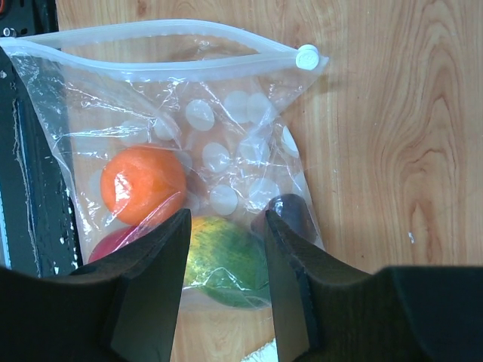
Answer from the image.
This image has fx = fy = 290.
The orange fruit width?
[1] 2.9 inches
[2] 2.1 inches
[1] 2.9 inches

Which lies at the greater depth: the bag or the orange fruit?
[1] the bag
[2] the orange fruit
[1] the bag

